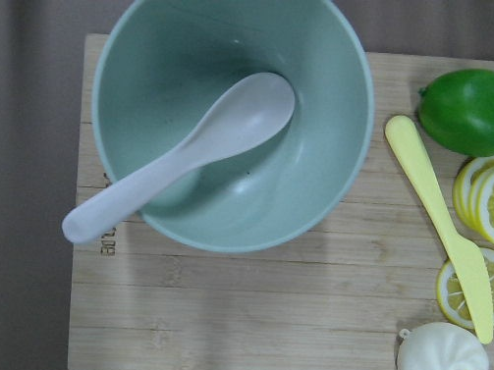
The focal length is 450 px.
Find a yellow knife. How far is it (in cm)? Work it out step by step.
Position in the image: (465, 255)
Edge pixels: (397, 116), (493, 324)
Span in pixels = sqrt((493 - 397)^2 + (324 - 116)^2) = 229 px
True span: about 16.3 cm
Distance = focal length * true span / span in pixels = 450 * 16.3 / 229 = 32.0 cm
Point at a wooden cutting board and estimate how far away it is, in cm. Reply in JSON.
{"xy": [312, 308], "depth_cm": 32.5}
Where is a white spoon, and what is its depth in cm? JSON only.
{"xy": [253, 110], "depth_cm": 25.7}
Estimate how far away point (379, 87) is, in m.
0.327
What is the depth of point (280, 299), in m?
0.324
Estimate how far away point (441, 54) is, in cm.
33.8
